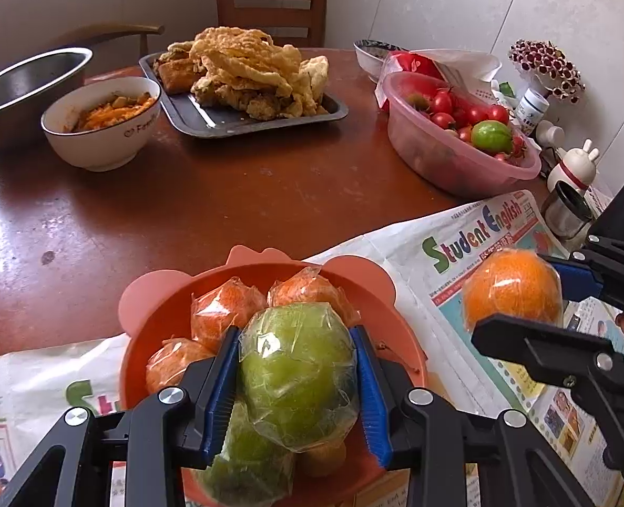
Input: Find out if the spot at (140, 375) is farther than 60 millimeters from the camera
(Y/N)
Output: Y
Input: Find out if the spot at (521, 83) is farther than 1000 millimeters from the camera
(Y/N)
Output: N
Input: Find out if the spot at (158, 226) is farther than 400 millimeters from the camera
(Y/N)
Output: N
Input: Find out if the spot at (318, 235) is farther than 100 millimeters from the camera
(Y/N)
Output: Y
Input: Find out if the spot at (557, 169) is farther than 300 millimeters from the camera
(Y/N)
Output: Y
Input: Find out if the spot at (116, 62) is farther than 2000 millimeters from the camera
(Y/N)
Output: N
